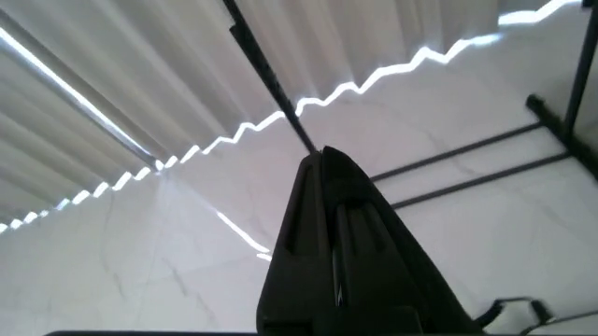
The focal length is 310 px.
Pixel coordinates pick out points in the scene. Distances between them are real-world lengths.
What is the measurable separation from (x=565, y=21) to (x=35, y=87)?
85.57 inches

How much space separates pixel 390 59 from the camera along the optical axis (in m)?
1.294

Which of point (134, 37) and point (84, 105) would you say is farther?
point (84, 105)

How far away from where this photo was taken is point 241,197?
4.559 feet

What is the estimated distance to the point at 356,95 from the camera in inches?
56.23

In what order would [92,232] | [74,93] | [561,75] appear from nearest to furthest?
[561,75], [74,93], [92,232]

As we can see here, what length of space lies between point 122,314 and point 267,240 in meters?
0.717

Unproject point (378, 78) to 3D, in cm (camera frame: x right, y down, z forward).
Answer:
(38.7, -42.8, 142.2)

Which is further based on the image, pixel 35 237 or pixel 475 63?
pixel 35 237

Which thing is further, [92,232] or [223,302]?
[92,232]

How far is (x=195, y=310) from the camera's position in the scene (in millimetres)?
1145

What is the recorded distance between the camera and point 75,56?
116.6cm

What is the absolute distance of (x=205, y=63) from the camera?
122.8cm

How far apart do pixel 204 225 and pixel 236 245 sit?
0.747 ft

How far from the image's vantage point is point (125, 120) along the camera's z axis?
1.457 metres

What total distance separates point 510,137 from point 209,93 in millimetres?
1179

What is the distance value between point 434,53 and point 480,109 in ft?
1.065

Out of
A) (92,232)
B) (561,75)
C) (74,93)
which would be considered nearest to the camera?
(561,75)

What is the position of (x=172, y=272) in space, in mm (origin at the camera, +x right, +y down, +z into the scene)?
(-538, 444, 1322)

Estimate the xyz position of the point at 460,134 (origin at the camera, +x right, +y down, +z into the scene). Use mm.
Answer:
(607, -131, 1121)

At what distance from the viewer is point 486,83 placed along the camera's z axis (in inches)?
47.14

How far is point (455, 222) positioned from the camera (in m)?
0.943

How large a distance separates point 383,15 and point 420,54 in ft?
0.911
